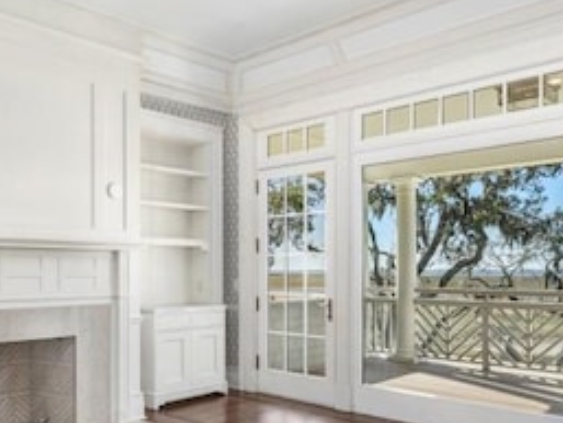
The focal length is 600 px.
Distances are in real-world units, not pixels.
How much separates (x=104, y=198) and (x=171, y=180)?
1577mm

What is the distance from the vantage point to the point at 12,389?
4.19m

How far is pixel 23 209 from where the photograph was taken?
12.8 feet

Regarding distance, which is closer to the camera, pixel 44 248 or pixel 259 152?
pixel 44 248

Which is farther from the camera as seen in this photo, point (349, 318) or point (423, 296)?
point (423, 296)

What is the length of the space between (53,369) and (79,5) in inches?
106

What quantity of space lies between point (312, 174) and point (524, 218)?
9.03ft

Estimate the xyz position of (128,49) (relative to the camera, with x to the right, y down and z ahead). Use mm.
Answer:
(-1219, -1243, 4739)

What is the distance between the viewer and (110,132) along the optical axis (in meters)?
4.55

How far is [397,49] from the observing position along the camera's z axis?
198 inches

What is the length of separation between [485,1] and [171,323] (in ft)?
10.9

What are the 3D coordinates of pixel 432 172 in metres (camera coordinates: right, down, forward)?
(1.20, -0.29, 5.54)

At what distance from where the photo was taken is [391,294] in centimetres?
654

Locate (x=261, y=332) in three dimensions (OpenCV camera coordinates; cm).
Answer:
(-21, 117, 578)

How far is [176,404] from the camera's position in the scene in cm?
515

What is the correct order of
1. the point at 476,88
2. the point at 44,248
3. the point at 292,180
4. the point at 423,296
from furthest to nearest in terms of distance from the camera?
1. the point at 423,296
2. the point at 292,180
3. the point at 476,88
4. the point at 44,248

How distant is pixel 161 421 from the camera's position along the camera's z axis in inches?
179

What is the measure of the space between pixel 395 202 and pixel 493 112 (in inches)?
49.4

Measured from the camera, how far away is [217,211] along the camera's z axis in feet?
19.7

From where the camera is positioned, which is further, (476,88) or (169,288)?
(169,288)

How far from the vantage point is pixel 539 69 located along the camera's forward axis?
455cm

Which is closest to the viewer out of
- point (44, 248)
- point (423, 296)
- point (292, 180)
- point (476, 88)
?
point (44, 248)

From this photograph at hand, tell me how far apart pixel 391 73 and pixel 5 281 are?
10.9ft
